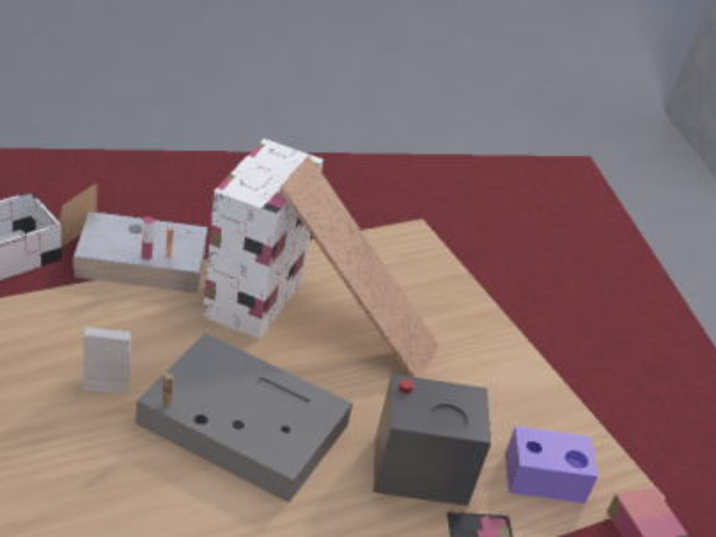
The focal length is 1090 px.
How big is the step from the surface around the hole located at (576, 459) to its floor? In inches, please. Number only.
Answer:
0.4
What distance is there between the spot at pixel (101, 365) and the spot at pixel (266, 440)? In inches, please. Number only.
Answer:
6.3
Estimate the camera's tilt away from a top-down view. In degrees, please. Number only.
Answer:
53
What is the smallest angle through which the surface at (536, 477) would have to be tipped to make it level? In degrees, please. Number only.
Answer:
89
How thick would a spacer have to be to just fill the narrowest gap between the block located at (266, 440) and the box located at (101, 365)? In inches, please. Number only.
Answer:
1.0
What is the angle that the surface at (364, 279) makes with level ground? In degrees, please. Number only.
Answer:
44
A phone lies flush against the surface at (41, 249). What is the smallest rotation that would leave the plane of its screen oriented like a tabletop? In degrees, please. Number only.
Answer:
90
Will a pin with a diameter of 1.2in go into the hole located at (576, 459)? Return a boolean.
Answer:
False
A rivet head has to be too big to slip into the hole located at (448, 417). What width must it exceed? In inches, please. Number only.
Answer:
1.2
